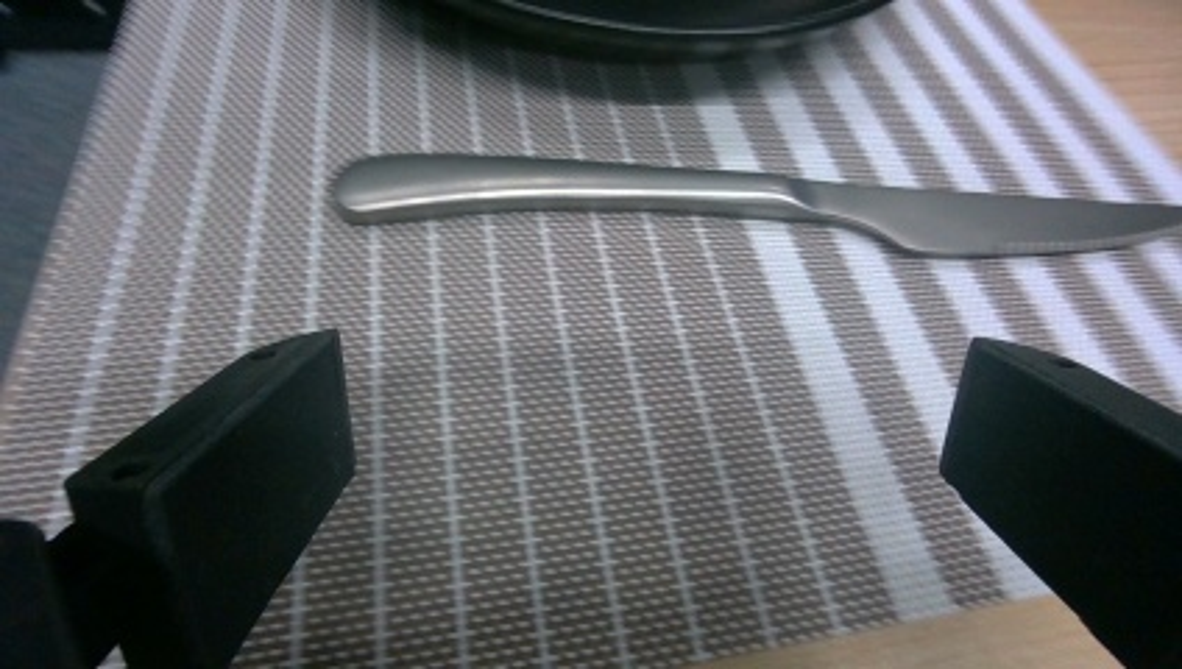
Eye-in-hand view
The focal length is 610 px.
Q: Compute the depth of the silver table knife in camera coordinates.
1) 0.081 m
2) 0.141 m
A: 2
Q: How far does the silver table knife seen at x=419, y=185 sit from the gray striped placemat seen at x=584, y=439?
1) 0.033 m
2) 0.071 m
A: 2
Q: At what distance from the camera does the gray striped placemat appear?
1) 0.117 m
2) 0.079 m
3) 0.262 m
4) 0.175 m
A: 1
